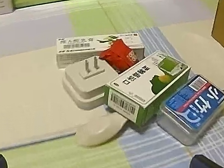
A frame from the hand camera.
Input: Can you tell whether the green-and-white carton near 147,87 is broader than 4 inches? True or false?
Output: False.
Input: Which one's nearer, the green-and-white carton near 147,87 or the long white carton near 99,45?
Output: The green-and-white carton.
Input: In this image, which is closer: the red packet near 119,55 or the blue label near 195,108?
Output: The blue label.
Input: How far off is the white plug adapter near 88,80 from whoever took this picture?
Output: 13.3 inches.
